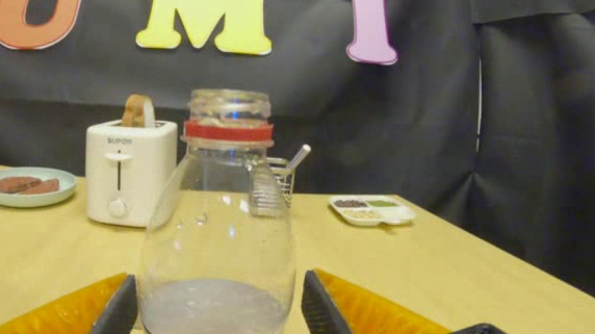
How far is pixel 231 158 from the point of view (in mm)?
119

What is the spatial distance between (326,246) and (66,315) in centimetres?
40.8

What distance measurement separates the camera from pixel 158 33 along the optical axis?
71.6cm

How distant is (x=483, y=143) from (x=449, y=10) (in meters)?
0.497

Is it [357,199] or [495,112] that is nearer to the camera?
[357,199]

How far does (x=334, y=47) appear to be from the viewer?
833mm

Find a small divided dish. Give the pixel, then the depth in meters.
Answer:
(373,209), 0.638 meters

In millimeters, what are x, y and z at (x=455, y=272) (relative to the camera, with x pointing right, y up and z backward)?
(227, -166, -420)

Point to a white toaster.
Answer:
[129, 171]

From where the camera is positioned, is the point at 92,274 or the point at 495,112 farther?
the point at 495,112

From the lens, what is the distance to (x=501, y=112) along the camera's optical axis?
0.937 meters

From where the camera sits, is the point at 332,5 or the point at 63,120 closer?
the point at 63,120

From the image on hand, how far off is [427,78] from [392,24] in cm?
20.5

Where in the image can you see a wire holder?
(278, 179)

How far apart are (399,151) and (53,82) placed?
945mm

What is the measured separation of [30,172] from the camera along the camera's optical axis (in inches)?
20.51

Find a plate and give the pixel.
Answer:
(26, 201)

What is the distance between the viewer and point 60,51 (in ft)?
2.124

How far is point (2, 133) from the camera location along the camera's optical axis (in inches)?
24.60

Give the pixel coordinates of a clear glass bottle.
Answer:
(215, 278)

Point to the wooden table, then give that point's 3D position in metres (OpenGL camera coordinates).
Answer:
[481, 278], at (0.264, -0.176, -0.402)

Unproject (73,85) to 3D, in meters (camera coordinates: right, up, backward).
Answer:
(-0.531, 0.223, -0.669)

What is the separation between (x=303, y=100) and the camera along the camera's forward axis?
82.9cm
